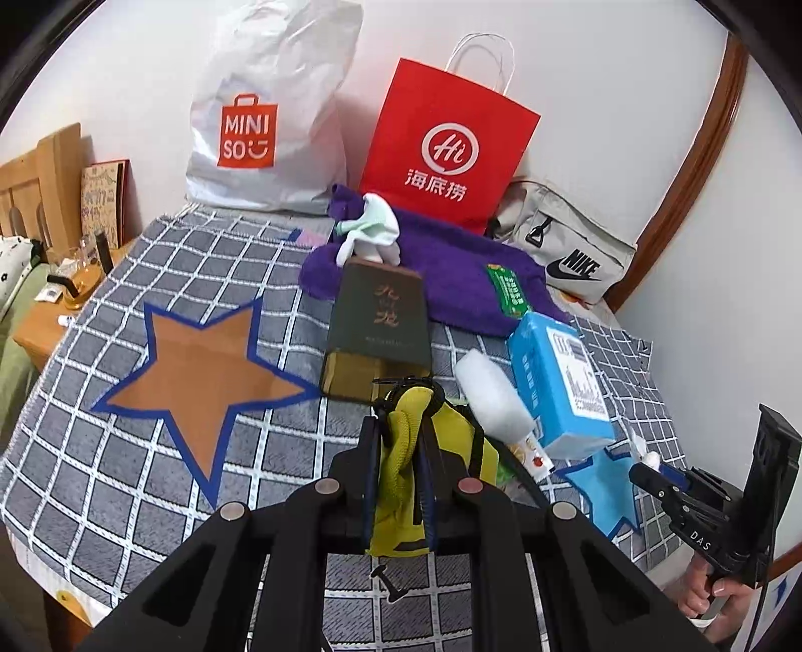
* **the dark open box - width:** 8 cm
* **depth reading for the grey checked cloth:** 15 cm
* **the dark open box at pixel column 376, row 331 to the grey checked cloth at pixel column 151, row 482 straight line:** 20 cm
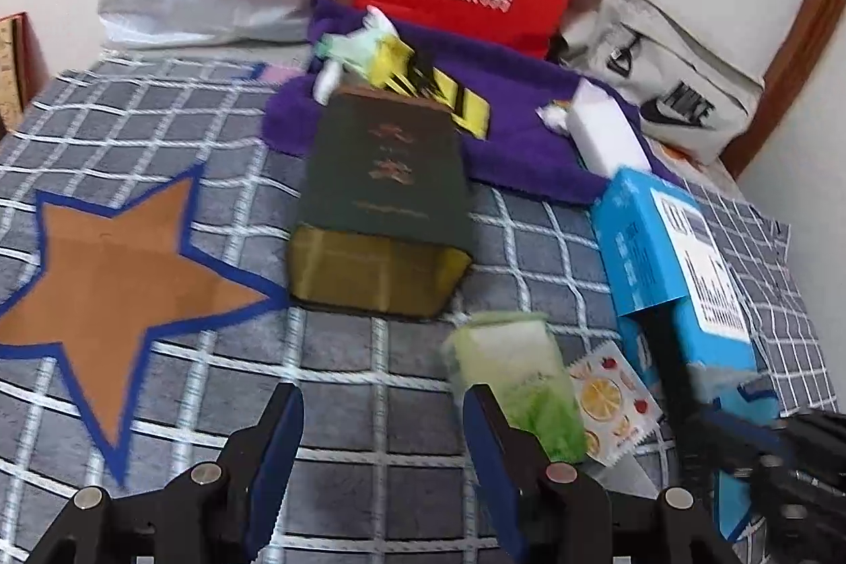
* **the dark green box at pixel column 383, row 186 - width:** 8 cm
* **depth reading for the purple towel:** 34 cm
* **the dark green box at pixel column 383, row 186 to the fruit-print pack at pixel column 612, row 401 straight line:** 17 cm
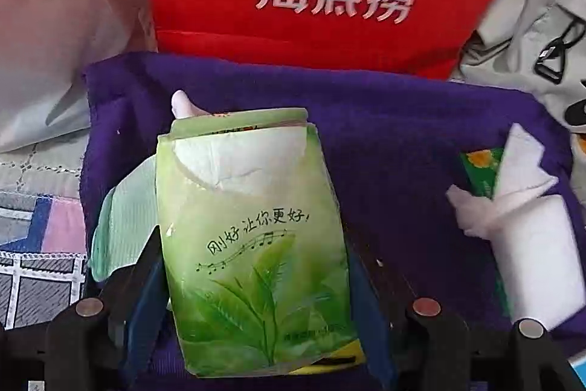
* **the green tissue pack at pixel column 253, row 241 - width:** 5 cm
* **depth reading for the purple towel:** 26 cm
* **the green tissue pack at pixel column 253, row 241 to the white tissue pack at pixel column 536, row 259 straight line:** 17 cm
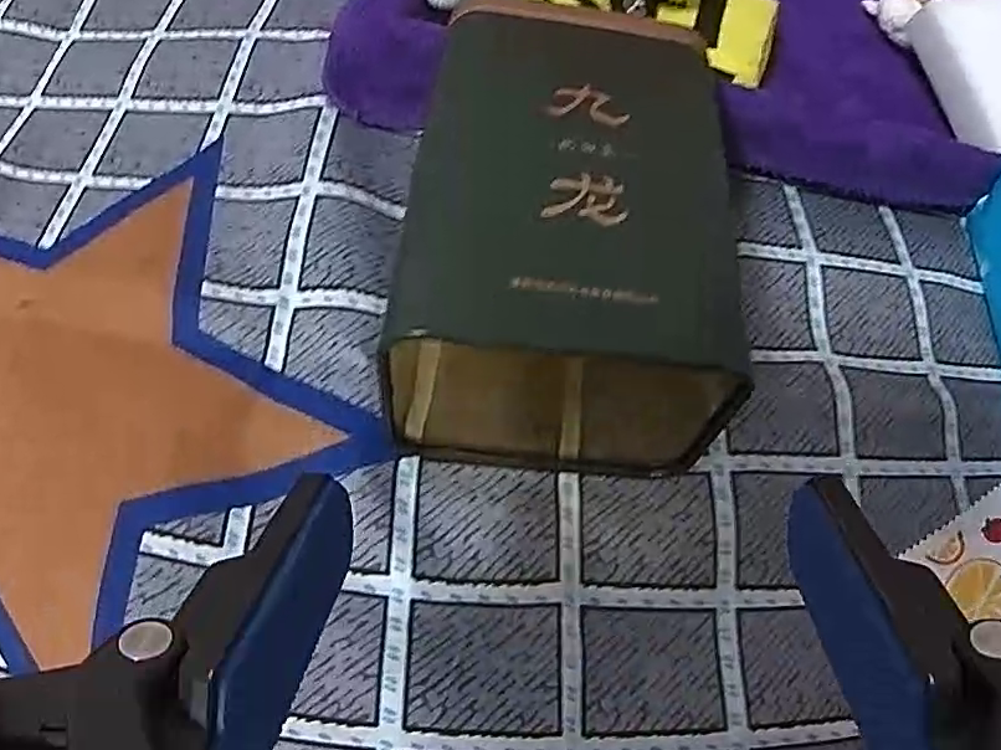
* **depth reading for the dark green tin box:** 17 cm
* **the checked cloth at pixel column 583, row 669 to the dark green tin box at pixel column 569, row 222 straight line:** 11 cm
